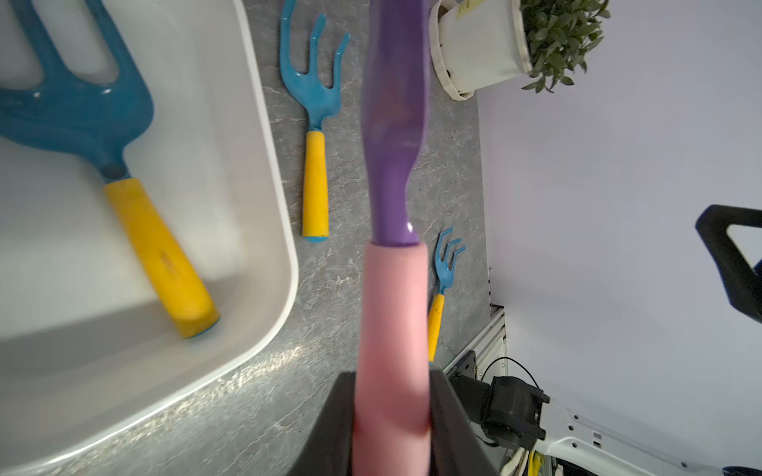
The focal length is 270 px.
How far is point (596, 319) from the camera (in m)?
0.585
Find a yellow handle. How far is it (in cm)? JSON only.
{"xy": [186, 300], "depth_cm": 17.2}
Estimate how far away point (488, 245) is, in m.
0.684
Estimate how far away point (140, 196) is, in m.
0.160
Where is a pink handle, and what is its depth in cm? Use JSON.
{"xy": [393, 432], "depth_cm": 6.4}
